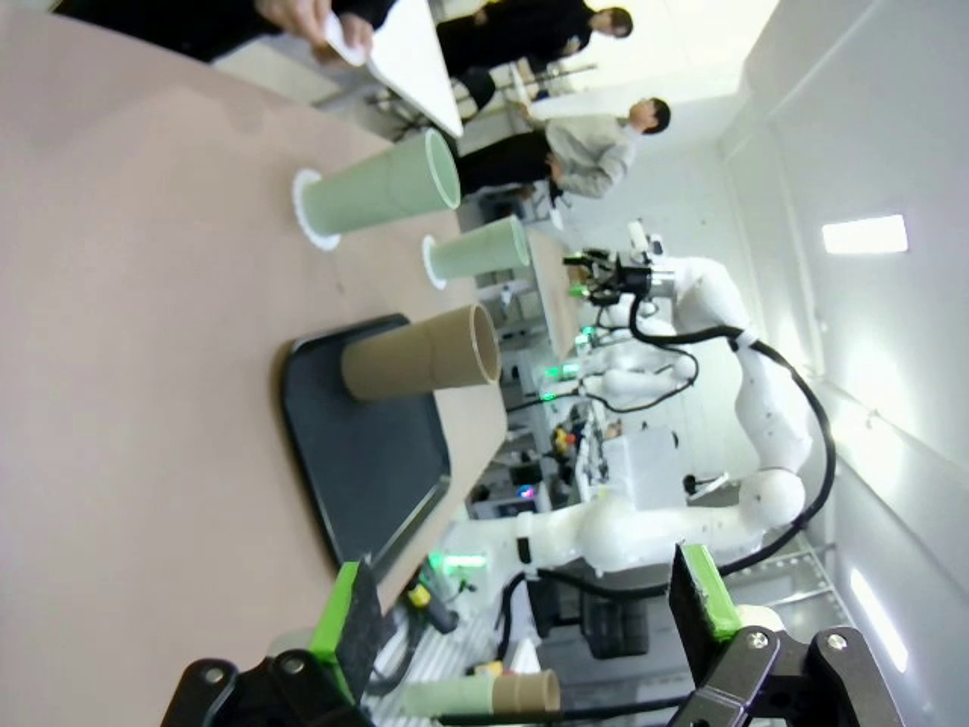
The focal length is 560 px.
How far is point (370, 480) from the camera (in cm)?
60.6
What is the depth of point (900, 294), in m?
2.447
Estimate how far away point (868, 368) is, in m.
2.936
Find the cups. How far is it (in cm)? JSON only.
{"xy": [421, 353], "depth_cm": 55.6}
